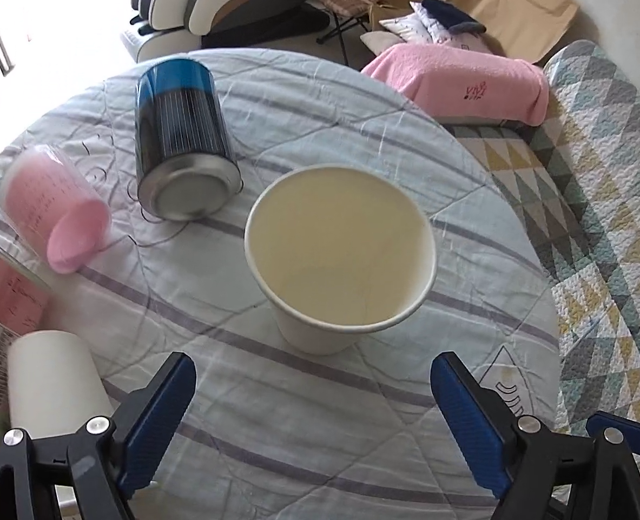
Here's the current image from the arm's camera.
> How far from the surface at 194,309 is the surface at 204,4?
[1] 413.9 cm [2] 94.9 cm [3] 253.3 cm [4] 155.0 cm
4
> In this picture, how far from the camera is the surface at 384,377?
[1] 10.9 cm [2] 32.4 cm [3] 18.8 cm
3
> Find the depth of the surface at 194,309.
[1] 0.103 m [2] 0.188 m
2
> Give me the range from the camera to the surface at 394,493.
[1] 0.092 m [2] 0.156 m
2
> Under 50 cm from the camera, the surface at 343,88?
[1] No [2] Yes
2
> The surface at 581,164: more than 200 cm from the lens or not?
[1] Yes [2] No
2
